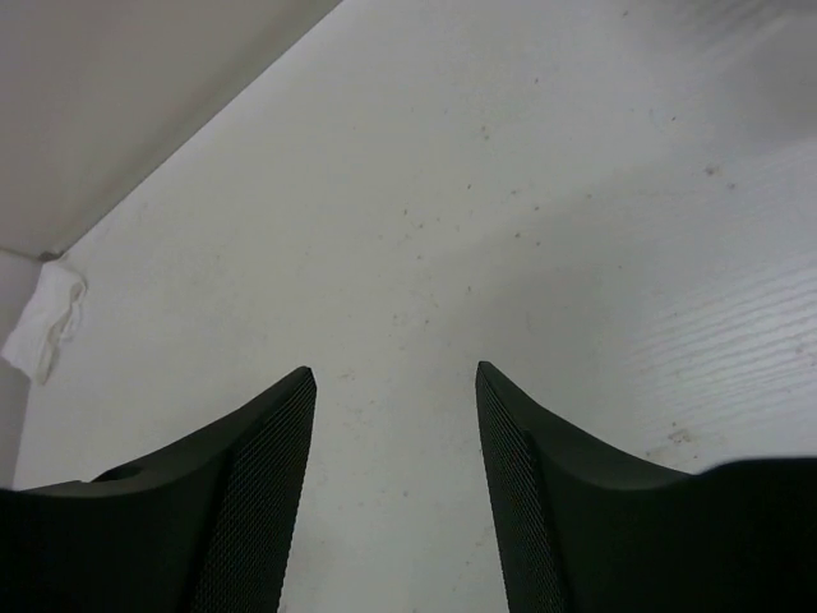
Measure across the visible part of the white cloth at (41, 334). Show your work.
True size: about 15.9 cm
Endpoints: (23, 372), (72, 271)
Size in pixels = sqrt((72 - 23)^2 + (372 - 271)^2) = 112 px
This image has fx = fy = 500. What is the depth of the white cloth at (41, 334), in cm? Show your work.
Depth = focal length * true size / size in pixels = 500 * 15.9 / 112 = 71.0 cm
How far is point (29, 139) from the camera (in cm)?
61.5
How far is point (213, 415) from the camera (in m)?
0.435
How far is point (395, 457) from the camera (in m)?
0.313
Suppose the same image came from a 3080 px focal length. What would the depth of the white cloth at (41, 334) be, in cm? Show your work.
Depth = focal length * true size / size in pixels = 3080 * 15.9 / 112 = 437.2 cm
